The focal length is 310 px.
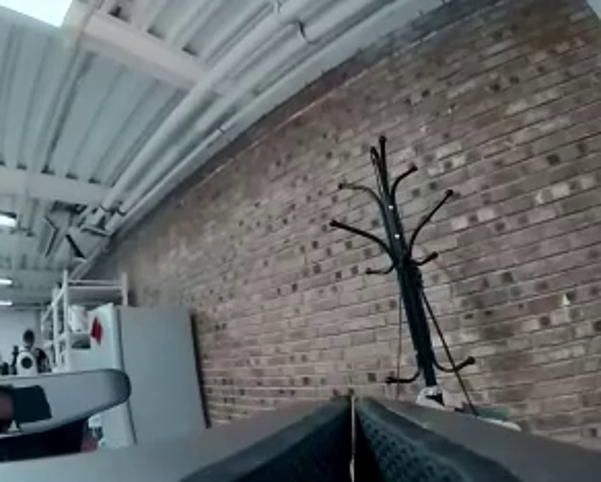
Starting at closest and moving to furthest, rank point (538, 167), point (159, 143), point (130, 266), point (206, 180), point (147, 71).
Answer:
point (538, 167)
point (147, 71)
point (159, 143)
point (206, 180)
point (130, 266)

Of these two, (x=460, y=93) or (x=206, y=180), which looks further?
(x=206, y=180)

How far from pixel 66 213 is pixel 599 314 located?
454.5 cm

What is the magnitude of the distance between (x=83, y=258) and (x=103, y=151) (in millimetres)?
1152

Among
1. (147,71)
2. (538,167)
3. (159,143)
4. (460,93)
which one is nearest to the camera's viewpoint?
(538,167)

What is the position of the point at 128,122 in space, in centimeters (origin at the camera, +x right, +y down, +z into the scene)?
(-137.8, -92.1, 228.1)

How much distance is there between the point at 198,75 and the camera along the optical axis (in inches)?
69.14

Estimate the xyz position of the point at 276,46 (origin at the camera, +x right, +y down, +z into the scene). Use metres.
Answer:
(-0.141, -0.965, 1.412)

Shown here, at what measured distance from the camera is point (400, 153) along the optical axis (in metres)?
1.239

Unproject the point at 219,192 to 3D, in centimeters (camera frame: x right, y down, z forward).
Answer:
(-56.0, -32.9, 211.9)

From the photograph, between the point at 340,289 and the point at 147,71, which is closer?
the point at 340,289

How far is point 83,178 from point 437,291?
340.7cm

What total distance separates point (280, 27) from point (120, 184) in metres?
1.800

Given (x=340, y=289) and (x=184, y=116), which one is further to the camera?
(x=184, y=116)

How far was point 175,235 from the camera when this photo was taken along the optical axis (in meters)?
2.480

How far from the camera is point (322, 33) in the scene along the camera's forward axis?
1.295 metres

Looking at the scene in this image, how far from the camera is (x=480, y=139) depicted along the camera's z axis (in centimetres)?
101.5

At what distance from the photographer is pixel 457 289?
3.349 feet

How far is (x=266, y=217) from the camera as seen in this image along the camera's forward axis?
175.3 cm

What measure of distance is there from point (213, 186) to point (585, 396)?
2.310 meters

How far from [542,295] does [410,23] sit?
136.2cm

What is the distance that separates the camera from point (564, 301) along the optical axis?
769 mm

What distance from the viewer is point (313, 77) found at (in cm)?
164.2
